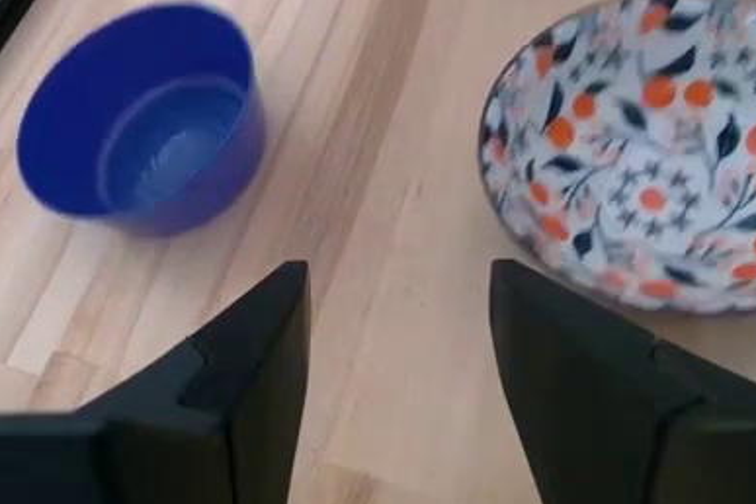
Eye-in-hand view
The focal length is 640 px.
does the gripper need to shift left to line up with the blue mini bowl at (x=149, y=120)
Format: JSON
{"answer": true}

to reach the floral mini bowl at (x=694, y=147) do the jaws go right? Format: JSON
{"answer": true}

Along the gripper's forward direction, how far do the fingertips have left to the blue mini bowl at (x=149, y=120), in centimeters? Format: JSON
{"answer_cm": 23.3}

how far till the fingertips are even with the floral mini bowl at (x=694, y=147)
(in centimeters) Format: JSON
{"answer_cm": 13.3}

